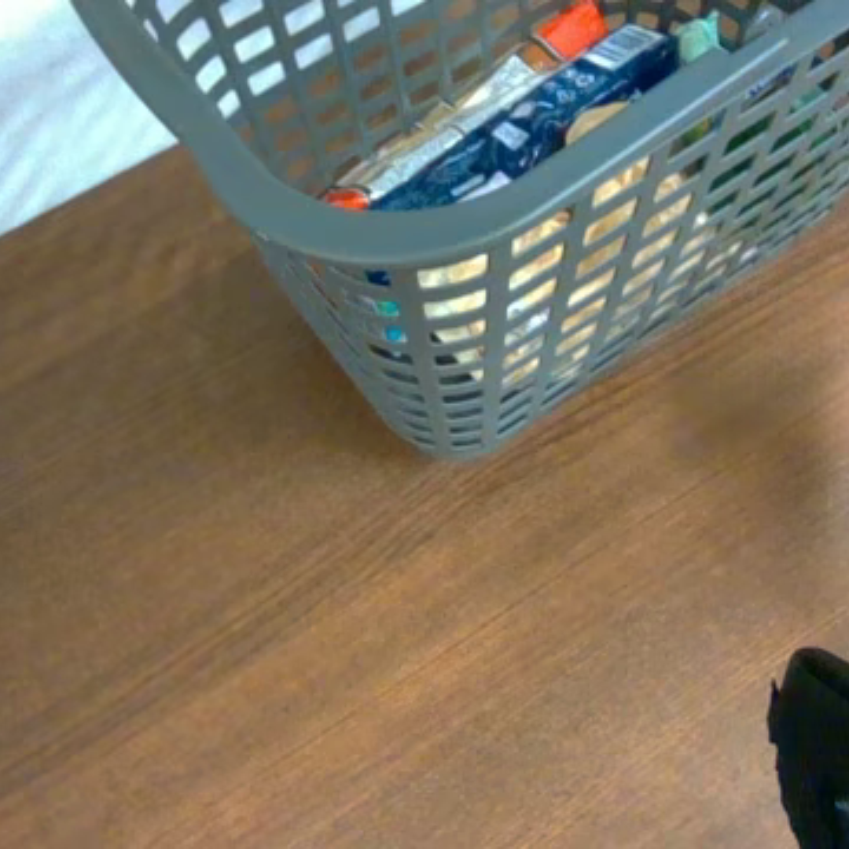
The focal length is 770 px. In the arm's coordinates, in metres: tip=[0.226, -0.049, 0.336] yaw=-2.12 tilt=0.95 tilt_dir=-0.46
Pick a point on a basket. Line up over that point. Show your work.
Basket: pixel (284, 86)
Going straight down, the gripper lands at: (477, 799)
Offset right in the image ≈ -0.098 m
Offset up in the image ≈ 0.387 m
Image right, in the arm's axes = (cos(yaw), sin(yaw)) = (cos(-2.12), sin(-2.12)) = (-0.522, -0.853)
Image up, in the arm's axes = (-sin(yaw), cos(yaw)) = (0.853, -0.522)
Move = offset right · image right + offset up · image up = -0.098 · (-0.522, -0.853) + 0.387 · (0.853, -0.522) = (0.381, -0.118) m
Goal = tip + move = (0.226, -0.049) + (0.381, -0.118) = (0.607, -0.167) m
Length of the move = √(0.381² + (-0.118)²) = 0.399 m
Lined up to begin with (within 0.02 m)? 0.399 ≥ 0.02, so no
